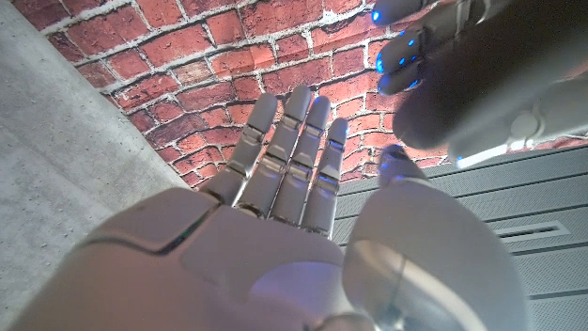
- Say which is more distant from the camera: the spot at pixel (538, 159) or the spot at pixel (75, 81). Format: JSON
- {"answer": "spot at pixel (538, 159)"}
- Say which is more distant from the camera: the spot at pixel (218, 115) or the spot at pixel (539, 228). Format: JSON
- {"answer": "spot at pixel (539, 228)"}
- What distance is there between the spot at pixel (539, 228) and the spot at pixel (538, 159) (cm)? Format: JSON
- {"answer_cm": 36}
